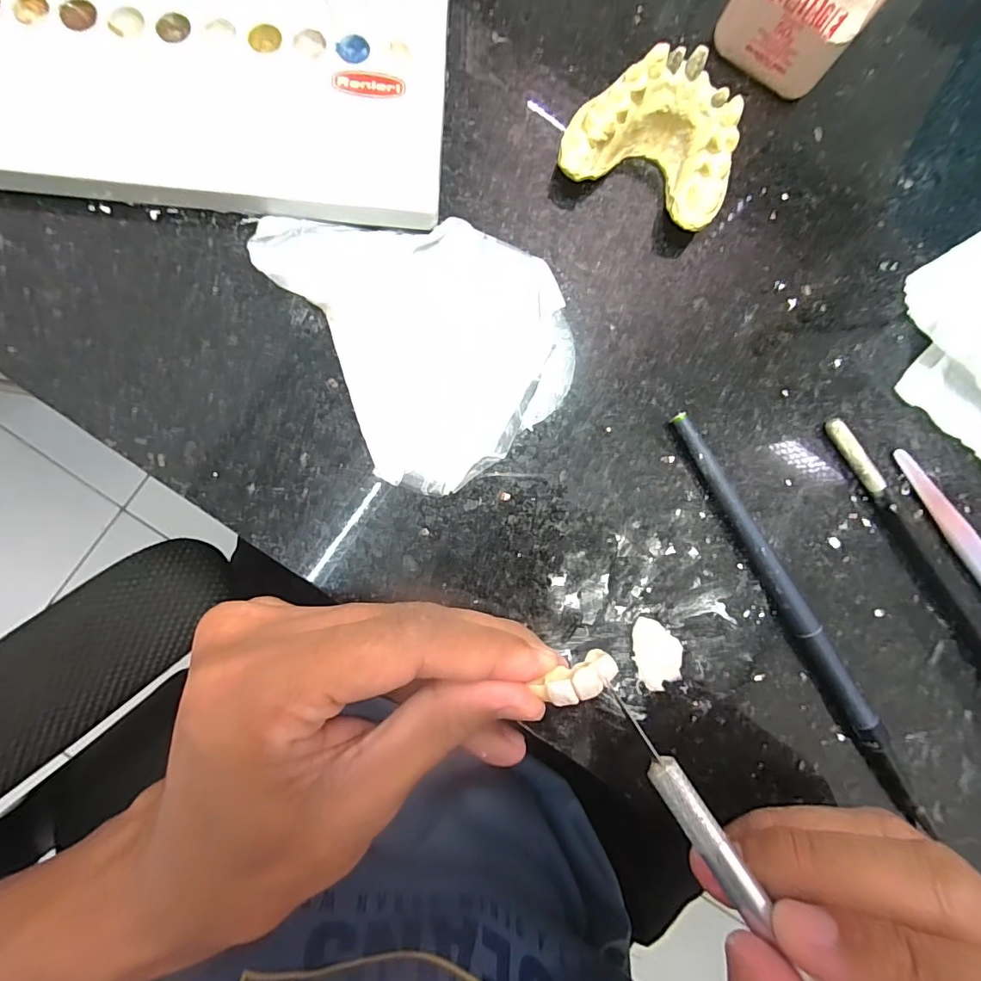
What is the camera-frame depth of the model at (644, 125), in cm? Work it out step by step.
Edges: (558, 167), (744, 100)
True size across the view ≈ 6.4 cm
Size in pixels = √((744 − 558)² + (167 − 100)²) = 198 px
Focal length ≈ 480 px
Distance from the camera = focal length × true size ÷ size in pixels = 480 × 6.4 ÷ 198 = 15.5 cm
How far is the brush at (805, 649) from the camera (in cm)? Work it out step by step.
Edges: (671, 419), (927, 834)
True size across the view ≈ 16.5 cm
Size in pixels = √((927 − 671)² + (834 − 419)²) = 488 px
Distance from the camera = focal length × true size ÷ size in pixels = 480 × 16.5 ÷ 488 = 16.2 cm
